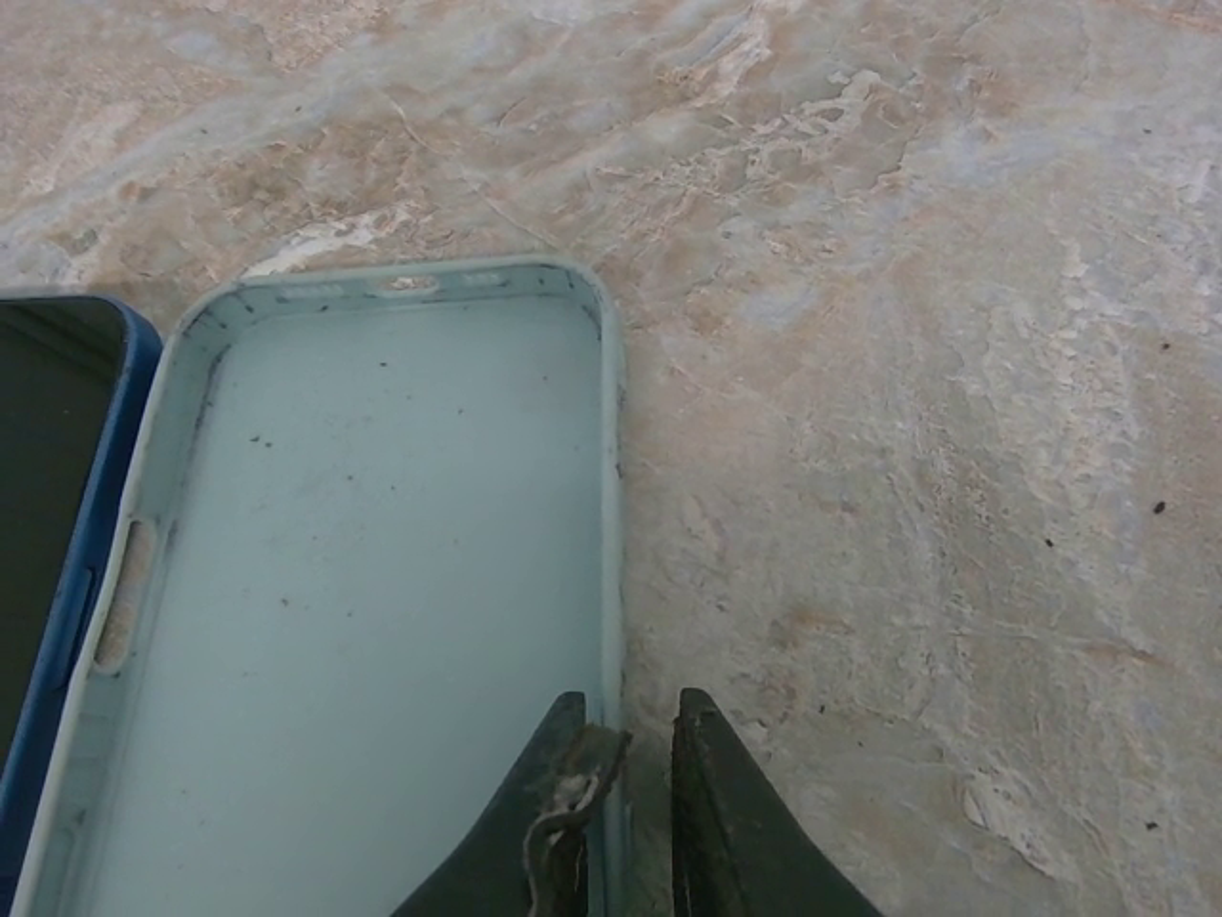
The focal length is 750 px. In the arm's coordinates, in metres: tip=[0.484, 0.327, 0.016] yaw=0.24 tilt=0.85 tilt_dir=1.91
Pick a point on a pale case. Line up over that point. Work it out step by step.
Pale case: pixel (363, 574)
Where the gripper would land: (637, 734)
Error right in the picture ≈ -0.041 m
Error up in the picture ≈ 0.022 m
Picture right, in the arm's axes = (cos(yaw), sin(yaw)) = (cos(0.24), sin(0.24)) = (0.971, 0.238)
Picture up, in the arm's axes = (-sin(yaw), cos(yaw)) = (-0.238, 0.971)
Move = error right * picture right + error up * picture up = -0.041 * (0.971, 0.238) + 0.022 * (-0.238, 0.971) = (-0.045, 0.012) m
New position = tip + move = (0.484, 0.327) + (-0.045, 0.012) = (0.439, 0.339) m
Distance to move = sqrt((-0.045)^2 + 0.012^2) = 0.047 m
Already lined up (within 0.02 m)? 0.047 >= 0.02, so no
